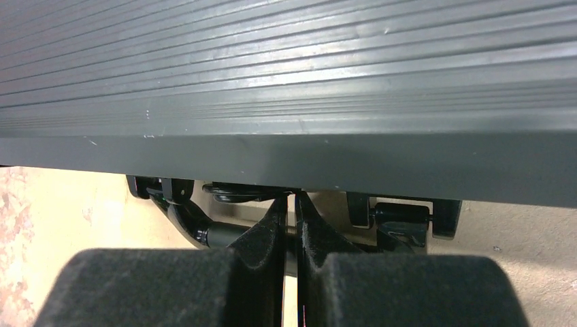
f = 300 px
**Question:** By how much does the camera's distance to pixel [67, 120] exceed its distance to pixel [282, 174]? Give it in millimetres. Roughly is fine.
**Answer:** By about 22 millimetres.

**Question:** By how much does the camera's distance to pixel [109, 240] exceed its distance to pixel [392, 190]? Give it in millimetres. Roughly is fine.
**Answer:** By about 176 millimetres.

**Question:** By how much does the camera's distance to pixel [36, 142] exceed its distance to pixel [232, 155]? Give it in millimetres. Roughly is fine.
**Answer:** By about 30 millimetres.

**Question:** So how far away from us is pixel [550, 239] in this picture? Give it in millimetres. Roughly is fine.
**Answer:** I'd estimate 116 millimetres.

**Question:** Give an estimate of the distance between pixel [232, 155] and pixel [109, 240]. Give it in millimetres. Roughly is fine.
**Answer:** Around 227 millimetres, point to point.

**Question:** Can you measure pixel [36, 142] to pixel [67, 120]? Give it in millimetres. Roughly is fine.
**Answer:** approx 22 millimetres

